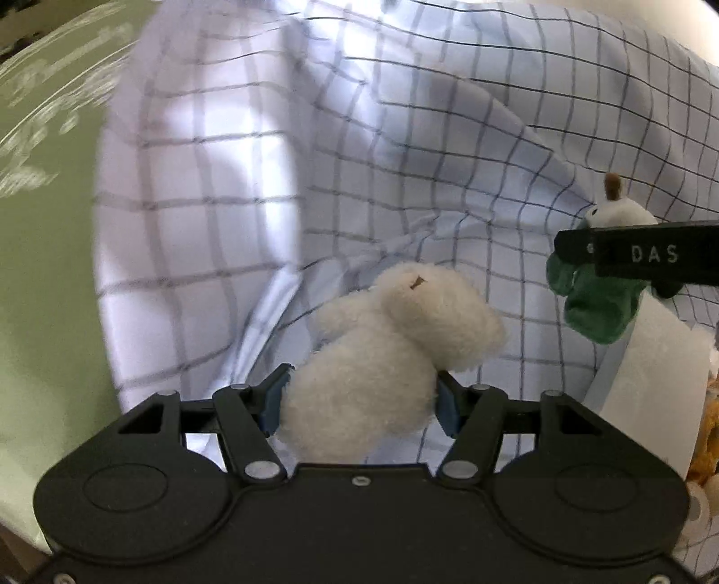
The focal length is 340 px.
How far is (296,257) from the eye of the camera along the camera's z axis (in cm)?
20.4

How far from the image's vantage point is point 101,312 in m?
0.11

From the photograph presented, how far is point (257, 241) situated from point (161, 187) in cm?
6.6

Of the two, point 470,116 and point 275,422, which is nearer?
point 275,422

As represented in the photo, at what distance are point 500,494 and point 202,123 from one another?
0.21 m

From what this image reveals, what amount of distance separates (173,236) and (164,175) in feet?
0.11

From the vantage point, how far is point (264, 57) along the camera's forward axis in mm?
189

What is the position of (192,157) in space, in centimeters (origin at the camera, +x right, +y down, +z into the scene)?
(-9.4, -7.5, 15.8)

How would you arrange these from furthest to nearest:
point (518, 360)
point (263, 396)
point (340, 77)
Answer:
point (340, 77)
point (518, 360)
point (263, 396)

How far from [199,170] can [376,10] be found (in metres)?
0.25

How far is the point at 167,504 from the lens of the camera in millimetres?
43

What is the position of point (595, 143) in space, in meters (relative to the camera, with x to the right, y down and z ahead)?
(0.247, -0.158, 0.267)

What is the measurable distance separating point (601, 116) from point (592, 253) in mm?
240

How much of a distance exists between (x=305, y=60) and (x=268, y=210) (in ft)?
0.53

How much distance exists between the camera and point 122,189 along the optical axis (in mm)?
118

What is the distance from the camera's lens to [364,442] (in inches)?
4.30

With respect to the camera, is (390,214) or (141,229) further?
(390,214)

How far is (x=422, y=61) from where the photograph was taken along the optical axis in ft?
0.81

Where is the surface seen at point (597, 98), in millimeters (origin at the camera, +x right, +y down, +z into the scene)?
(236, -196, 232)

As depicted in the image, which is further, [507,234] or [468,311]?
[507,234]

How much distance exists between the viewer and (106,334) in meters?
0.11

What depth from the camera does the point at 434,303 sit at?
0.12 metres

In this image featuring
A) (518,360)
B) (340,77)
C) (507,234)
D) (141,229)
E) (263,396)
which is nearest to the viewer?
(263,396)
